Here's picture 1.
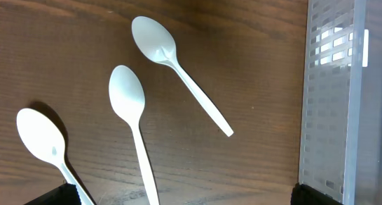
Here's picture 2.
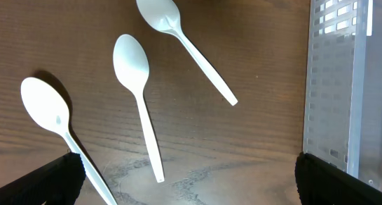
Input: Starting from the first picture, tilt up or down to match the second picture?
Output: down
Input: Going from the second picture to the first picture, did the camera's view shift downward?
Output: no
